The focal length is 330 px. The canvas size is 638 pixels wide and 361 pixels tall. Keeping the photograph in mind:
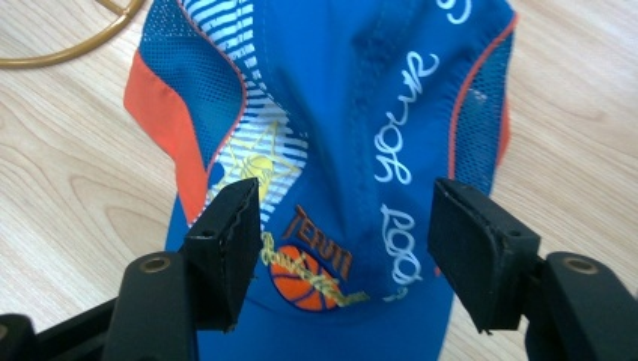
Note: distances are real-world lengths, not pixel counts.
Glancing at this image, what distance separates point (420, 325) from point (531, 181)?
0.108 metres

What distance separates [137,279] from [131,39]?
0.193 meters

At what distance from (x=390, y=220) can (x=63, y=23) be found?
0.232 metres

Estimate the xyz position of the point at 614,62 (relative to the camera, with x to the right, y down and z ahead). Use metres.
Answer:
(0.190, -0.075, 0.208)

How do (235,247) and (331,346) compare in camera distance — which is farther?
(331,346)

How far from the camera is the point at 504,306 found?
0.227ft

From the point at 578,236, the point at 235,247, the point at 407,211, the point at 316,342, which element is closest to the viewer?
the point at 235,247

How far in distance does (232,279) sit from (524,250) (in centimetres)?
6.2

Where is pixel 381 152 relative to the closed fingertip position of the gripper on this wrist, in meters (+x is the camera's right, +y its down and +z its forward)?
(0.013, -0.016, 0.001)

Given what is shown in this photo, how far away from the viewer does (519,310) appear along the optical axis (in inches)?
2.74

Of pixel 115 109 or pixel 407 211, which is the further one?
pixel 115 109

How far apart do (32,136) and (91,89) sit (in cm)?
4.2

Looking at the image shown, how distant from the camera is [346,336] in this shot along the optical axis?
161 millimetres

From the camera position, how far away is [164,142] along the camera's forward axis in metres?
0.178

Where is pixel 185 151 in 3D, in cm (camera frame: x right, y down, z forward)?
(-6.7, -1.5, 16.4)

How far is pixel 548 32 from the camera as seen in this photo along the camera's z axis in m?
0.211

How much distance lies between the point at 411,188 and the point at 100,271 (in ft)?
0.548

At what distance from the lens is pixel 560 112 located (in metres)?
0.201

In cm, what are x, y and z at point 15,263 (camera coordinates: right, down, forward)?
(-16.2, 4.5, 17.4)

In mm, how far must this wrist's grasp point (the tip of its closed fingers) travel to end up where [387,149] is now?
23

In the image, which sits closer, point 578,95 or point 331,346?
point 331,346

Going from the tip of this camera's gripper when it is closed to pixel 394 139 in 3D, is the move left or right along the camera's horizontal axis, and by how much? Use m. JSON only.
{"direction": "right", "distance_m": 0.018}

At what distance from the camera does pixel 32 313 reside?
16.9 cm

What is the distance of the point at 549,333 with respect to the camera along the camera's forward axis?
0.062 meters

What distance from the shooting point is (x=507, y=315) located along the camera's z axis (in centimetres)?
7.0

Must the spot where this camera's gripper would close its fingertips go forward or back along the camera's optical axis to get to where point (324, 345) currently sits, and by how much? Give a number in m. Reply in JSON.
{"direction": "forward", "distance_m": 0.049}

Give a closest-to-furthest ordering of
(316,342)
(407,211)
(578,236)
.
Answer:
1. (407,211)
2. (316,342)
3. (578,236)
